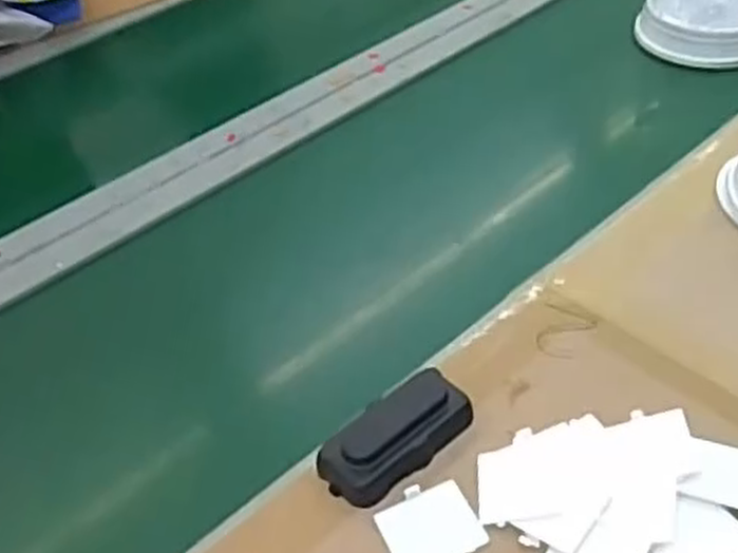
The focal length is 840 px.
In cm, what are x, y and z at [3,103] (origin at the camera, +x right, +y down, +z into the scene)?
(-43.4, -20.6, 99.5)

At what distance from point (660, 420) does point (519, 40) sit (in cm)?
52.8

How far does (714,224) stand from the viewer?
726 millimetres

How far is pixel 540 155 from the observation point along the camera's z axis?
948 mm

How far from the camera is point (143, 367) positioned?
79.3 centimetres

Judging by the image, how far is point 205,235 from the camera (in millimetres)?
820

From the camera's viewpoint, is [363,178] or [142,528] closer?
[142,528]

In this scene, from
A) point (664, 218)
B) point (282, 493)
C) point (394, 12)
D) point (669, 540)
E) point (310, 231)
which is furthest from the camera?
point (394, 12)

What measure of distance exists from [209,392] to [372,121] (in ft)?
1.06

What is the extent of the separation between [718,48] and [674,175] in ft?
0.79

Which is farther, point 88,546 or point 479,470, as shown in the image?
point 88,546

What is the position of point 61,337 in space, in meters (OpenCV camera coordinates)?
(-0.262, 0.051, 0.729)

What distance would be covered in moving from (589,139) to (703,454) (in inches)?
19.94

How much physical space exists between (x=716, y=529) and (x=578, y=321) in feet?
0.62

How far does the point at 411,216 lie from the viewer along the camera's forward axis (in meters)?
0.93

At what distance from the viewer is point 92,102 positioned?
1.13 meters

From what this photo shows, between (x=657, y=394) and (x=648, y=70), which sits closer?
(x=657, y=394)

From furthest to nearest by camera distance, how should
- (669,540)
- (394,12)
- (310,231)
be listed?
(394,12)
(310,231)
(669,540)

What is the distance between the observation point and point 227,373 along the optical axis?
0.85 meters

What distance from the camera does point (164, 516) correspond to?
2.656 feet

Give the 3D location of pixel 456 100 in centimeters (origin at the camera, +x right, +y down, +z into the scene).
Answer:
(9.7, -19.4, 91.7)

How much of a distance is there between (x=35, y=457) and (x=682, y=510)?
1.674 feet

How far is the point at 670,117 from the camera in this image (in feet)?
3.12
